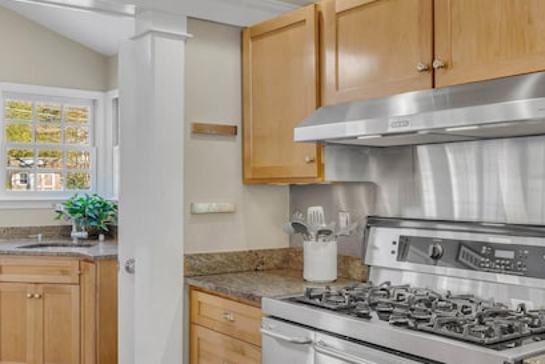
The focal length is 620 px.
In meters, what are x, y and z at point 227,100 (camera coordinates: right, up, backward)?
(-0.22, 0.39, -2.99)

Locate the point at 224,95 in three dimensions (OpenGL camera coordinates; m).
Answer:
(-0.23, 0.42, -2.98)

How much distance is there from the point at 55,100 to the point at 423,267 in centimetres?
349

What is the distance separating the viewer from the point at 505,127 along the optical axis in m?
1.99

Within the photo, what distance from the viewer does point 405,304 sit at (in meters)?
2.12

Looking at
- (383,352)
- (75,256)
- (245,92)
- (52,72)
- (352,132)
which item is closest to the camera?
(383,352)

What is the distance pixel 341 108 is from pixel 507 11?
70 centimetres

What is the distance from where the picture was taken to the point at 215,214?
2.94 m

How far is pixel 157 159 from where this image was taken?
2.72m

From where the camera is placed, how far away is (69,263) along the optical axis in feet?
12.7

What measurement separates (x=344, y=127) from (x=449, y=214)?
57 centimetres

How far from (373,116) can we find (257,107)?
0.84 m

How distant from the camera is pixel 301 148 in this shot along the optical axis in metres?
2.69

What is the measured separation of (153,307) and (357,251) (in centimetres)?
96

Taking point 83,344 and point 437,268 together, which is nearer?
point 437,268

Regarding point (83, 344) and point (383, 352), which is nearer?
point (383, 352)

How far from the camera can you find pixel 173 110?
277 cm

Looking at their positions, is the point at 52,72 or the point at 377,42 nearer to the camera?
the point at 377,42

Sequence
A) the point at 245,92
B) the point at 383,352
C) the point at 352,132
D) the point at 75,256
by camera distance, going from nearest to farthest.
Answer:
the point at 383,352 < the point at 352,132 < the point at 245,92 < the point at 75,256

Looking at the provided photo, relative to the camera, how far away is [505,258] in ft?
7.39

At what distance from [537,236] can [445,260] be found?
37 centimetres

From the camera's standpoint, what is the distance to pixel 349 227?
9.14 feet

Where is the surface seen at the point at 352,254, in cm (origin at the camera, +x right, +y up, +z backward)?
(37, -33, -289)
